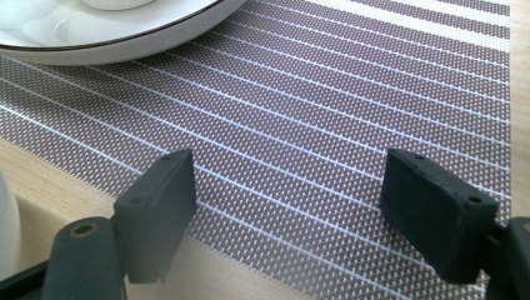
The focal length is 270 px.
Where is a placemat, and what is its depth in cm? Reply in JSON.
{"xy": [320, 83], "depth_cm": 13.6}
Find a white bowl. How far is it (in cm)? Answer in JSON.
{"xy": [55, 31], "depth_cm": 14.6}
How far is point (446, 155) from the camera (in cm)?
11.5
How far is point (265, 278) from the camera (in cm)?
9.2
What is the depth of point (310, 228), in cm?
10.1
